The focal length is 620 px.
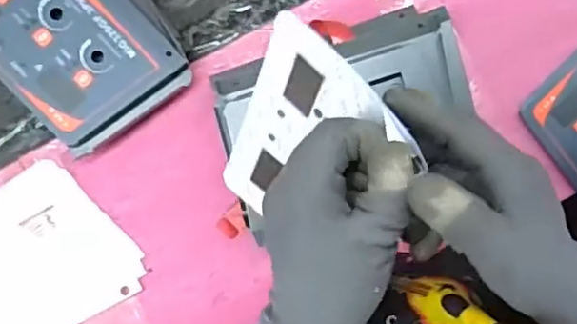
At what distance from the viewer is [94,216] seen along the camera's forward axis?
0.62 meters

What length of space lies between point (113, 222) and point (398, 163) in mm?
384

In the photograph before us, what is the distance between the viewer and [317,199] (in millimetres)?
312

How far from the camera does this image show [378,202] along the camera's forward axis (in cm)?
30.1

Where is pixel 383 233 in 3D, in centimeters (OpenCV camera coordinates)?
(4.8, 3.6, 30.3)

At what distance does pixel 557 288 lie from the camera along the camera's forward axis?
1.052 feet

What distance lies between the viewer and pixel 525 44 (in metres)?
0.57

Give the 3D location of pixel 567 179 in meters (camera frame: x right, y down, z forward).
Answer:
(0.269, 0.017, 0.561)

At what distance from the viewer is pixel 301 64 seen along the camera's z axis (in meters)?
0.37

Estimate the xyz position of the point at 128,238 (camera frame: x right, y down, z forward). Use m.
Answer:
(-0.146, 0.074, 0.618)

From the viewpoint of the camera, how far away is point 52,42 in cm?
58.5

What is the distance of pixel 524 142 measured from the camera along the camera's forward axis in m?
0.56

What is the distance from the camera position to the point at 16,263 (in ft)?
2.06

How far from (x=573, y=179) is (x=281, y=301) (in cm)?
36.4
